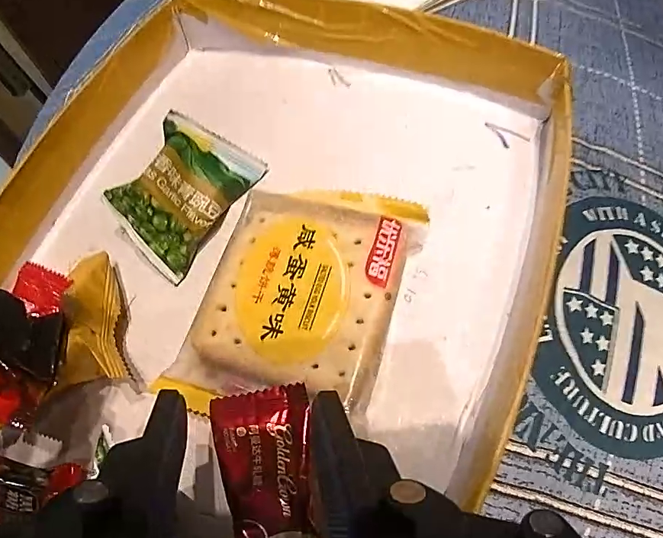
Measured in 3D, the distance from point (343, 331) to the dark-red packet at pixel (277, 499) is 60 mm.
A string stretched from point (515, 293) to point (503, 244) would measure 23 mm.
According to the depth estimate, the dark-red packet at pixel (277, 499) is 136 mm from the camera.
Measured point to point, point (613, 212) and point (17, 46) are 1287 mm apart.
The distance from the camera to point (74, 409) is 171 mm.
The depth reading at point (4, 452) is 163 mm.
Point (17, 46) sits 910 mm from the camera.
